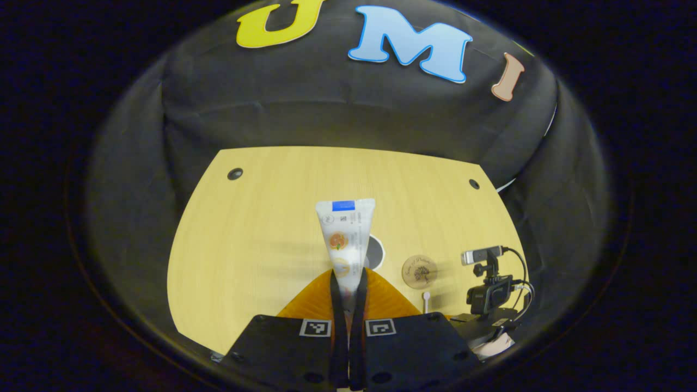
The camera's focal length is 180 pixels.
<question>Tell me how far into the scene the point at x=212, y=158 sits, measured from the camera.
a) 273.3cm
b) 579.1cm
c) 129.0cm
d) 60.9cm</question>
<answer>d)</answer>
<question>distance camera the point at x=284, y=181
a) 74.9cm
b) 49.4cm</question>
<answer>b)</answer>
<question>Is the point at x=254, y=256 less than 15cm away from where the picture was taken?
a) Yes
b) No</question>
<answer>b)</answer>
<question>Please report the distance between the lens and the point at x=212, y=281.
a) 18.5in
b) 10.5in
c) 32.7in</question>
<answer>b)</answer>
